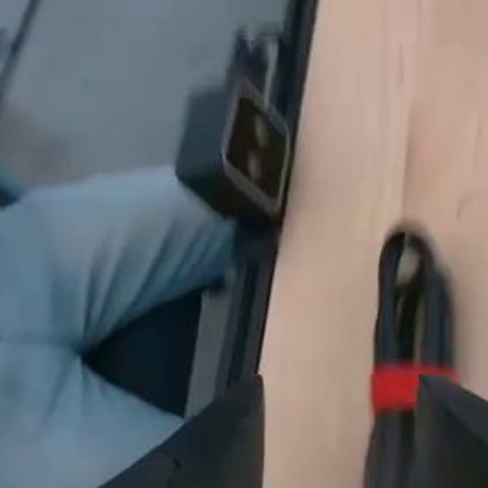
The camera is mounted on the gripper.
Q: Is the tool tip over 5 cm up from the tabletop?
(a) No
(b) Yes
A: (b)
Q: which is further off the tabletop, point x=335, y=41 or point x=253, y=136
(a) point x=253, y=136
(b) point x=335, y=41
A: (a)
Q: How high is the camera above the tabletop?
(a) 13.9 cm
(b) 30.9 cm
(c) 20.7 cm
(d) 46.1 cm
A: (c)
